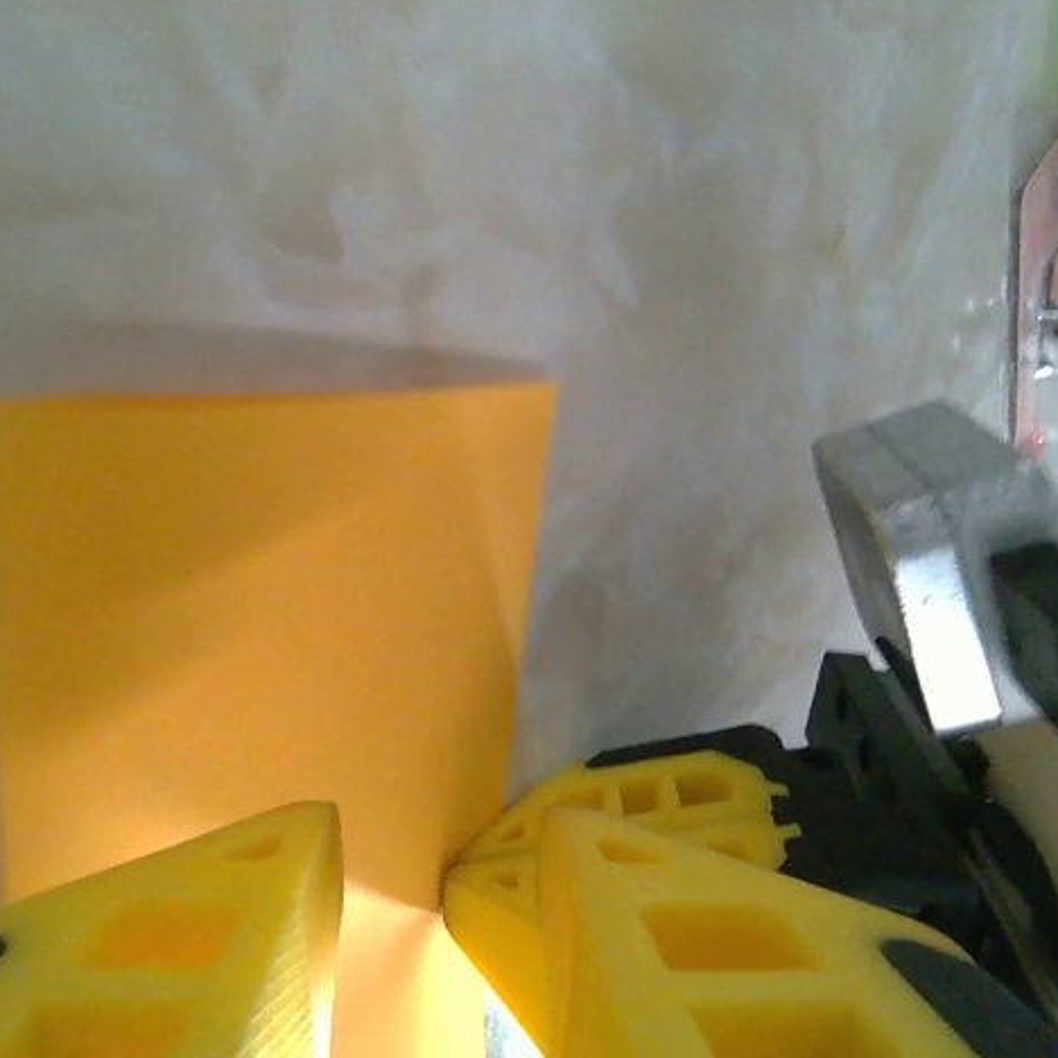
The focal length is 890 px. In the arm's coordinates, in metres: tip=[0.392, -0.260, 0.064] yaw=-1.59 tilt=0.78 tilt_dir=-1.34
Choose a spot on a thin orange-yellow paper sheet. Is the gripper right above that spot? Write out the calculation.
Thin orange-yellow paper sheet: pixel (258, 600)
Going straight down, the gripper lands at: (213, 698)
Gap right in the image ~ 0.008 m
Gap up in the image ~ 0.013 m
Image right, in the arm's axes = (cos(yaw), sin(yaw)) = (cos(-1.59), sin(-1.59)) = (-0.019, -1.000)
Image up, in the arm's axes = (-sin(yaw), cos(yaw)) = (1.000, -0.019)
Move = gap right * image right + gap up * image up = 0.008 * (-0.019, -1.000) + 0.013 * (1.000, -0.019) = (0.013, -0.008) m
Target = tip + move = (0.392, -0.260) + (0.013, -0.008) = (0.405, -0.268) m
Distance to move = sqrt(0.013**2 + (-0.008)**2) = 0.015 m
Lined up (within 0.02 m)? 0.015 < 0.02, so yes
